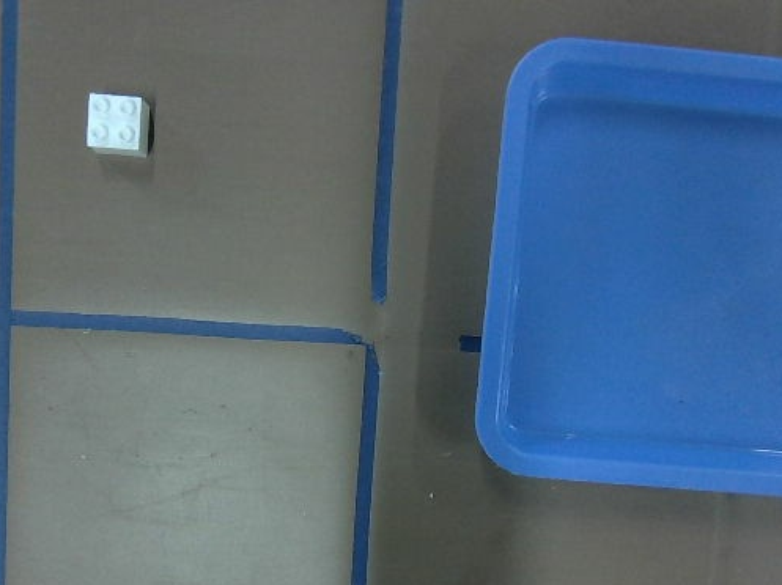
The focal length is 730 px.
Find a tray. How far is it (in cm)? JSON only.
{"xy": [672, 329], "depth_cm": 47.5}
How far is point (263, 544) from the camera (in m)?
0.49
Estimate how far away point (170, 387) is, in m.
0.48
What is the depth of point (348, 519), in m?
0.49
